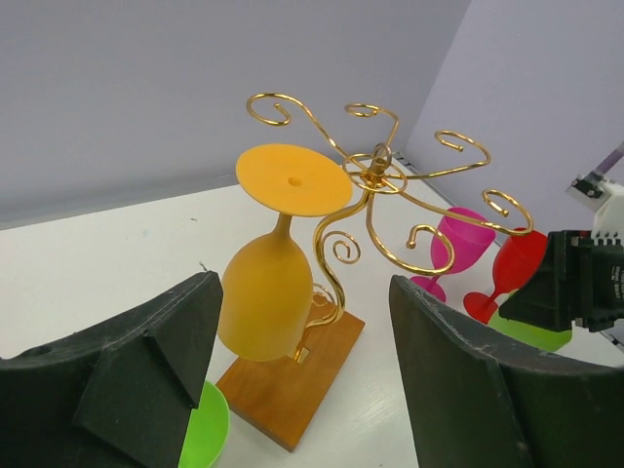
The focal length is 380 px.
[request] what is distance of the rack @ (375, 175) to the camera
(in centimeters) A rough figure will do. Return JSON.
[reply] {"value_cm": 32}
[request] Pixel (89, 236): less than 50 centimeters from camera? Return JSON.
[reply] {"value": false}
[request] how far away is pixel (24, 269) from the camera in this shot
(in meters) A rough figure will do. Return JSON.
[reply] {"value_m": 0.53}
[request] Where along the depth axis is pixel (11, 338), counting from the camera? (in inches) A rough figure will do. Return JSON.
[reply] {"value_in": 18}
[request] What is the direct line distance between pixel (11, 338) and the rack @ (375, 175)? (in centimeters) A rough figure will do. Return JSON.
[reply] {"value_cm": 48}
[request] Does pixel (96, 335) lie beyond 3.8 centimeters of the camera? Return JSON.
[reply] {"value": true}
